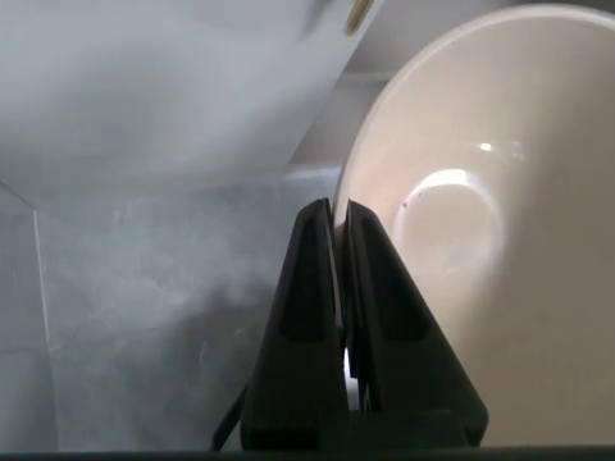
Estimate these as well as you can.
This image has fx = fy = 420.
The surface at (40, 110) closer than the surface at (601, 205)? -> no
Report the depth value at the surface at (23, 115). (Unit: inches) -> 15.2 inches
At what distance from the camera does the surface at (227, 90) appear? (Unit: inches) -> 16.8 inches
